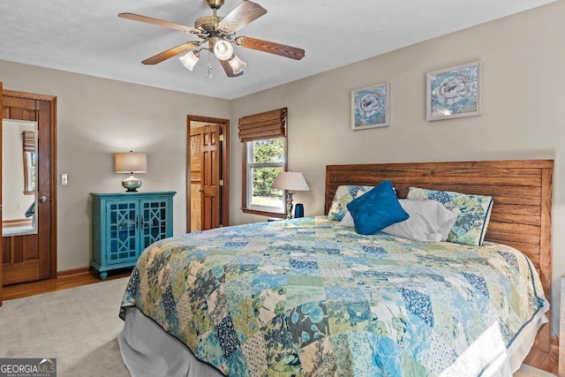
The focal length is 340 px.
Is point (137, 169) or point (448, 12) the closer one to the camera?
point (448, 12)

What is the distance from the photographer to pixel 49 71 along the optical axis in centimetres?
394

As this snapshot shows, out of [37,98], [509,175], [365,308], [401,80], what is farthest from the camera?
[37,98]

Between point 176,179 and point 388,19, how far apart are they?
3.56 metres

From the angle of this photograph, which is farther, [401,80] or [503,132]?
[401,80]

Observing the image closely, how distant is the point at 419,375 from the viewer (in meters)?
1.24

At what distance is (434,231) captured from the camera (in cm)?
252

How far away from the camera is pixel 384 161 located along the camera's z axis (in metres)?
3.45

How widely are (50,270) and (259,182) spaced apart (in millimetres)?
2839

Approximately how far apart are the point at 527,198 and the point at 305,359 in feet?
7.03

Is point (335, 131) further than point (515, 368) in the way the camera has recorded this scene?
Yes

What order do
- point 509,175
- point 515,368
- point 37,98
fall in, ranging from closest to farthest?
1. point 515,368
2. point 509,175
3. point 37,98

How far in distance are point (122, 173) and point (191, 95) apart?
1.53 metres

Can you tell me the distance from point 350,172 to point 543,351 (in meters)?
2.16

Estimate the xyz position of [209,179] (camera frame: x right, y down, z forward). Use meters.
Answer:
(-1.25, -0.15, 5.88)

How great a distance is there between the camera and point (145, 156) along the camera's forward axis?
14.4 feet

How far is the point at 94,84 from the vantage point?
424 cm

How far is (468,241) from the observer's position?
7.86 ft

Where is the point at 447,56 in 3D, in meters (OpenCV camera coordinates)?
(1.42, -1.14, 2.95)

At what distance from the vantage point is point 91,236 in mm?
4293

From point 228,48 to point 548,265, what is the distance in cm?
268

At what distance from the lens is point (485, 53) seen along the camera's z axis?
2.72m

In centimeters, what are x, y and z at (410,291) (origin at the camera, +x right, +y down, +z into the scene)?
(53, 43, 141)
